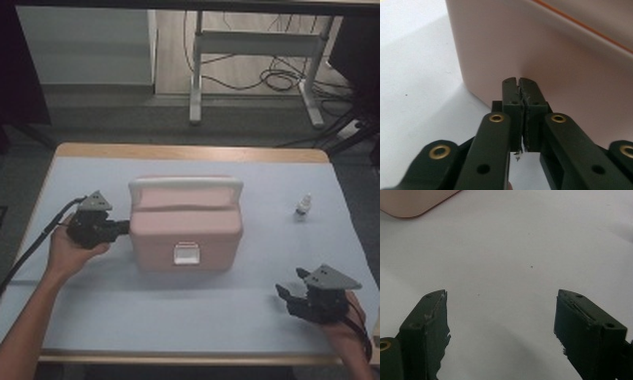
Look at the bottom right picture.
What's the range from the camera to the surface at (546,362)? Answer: approx. 4.8 in
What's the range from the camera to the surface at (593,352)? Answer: approx. 2.9 in
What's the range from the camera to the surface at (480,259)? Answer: approx. 6.4 in
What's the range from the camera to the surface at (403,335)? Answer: approx. 2.4 in
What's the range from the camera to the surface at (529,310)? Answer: approx. 5.6 in
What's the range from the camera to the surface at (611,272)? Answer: approx. 7.2 in
